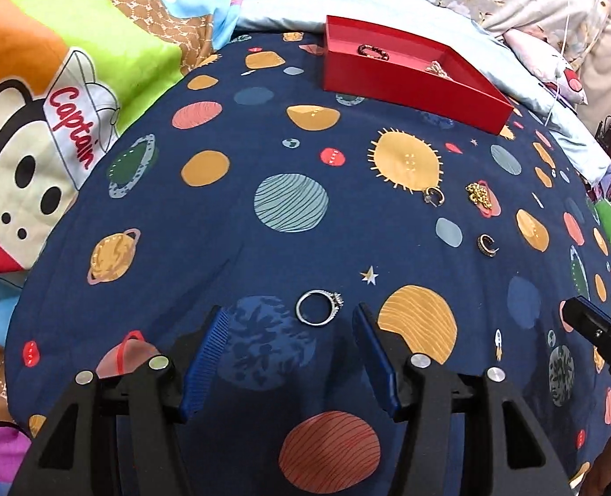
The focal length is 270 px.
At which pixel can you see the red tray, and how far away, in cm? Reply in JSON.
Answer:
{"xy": [403, 84], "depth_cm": 23.7}

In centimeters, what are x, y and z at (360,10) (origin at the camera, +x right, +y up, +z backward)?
(14.4, 56.4, -45.1)

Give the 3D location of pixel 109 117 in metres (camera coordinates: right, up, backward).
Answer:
(-0.183, 0.123, -0.183)

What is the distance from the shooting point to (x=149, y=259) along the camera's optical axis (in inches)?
5.61

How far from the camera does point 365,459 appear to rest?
0.333 feet

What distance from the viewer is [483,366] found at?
13.0 centimetres

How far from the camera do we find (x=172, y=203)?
0.536 ft

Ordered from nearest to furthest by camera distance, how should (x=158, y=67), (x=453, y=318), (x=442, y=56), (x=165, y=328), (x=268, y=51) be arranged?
(x=165, y=328), (x=453, y=318), (x=158, y=67), (x=268, y=51), (x=442, y=56)

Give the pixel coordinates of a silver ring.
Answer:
(318, 307)

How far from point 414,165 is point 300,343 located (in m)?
0.17

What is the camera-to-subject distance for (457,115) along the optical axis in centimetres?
25.9

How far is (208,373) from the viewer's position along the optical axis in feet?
0.28

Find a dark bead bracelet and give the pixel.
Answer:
[373,51]

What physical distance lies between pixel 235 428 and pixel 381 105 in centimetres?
30.7

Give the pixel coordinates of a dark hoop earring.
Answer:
[487, 245]

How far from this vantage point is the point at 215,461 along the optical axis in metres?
0.09

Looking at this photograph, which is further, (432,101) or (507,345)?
(432,101)

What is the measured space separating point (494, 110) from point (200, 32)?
0.43 meters

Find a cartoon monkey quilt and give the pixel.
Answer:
[24,128]

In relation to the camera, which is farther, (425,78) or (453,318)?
(425,78)

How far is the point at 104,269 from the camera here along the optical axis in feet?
0.44

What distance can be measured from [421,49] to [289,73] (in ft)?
0.97

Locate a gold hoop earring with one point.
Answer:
(435,195)
